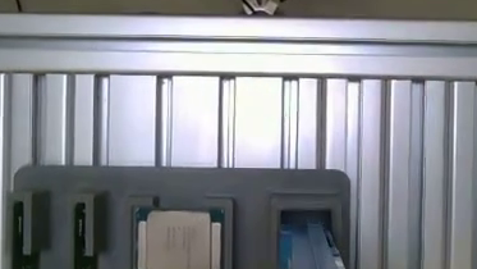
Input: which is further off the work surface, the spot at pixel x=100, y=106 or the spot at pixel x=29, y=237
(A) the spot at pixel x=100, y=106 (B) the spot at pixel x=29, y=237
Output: (B) the spot at pixel x=29, y=237
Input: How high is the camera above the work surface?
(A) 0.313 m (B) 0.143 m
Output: (A) 0.313 m
